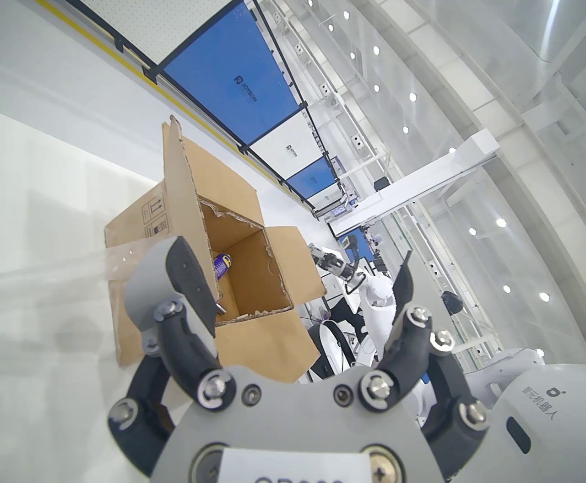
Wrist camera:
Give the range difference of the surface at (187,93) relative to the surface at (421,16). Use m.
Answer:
-2.51m
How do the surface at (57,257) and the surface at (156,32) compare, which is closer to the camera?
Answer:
The surface at (57,257)
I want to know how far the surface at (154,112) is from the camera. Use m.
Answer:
1.74m
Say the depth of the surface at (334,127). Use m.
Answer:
6.40m
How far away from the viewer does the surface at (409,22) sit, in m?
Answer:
4.82m
